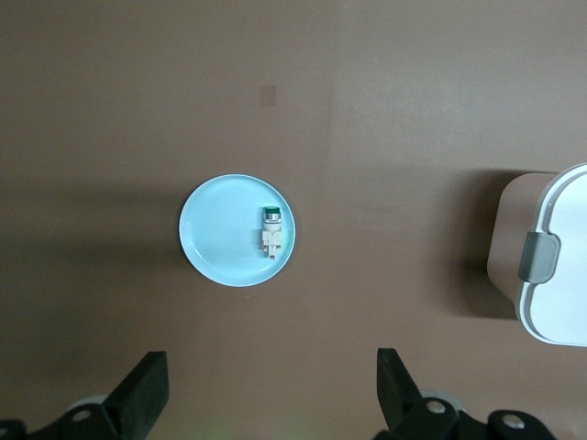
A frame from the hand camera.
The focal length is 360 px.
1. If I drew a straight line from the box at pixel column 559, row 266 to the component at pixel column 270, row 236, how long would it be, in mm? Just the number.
387
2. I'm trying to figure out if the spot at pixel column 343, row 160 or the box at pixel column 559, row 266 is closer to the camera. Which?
box at pixel column 559, row 266
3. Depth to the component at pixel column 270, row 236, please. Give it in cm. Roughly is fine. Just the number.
55
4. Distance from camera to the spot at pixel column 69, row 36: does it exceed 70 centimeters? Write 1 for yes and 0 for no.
0
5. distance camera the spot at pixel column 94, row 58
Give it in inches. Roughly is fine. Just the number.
21
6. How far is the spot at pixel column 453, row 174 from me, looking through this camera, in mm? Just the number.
566
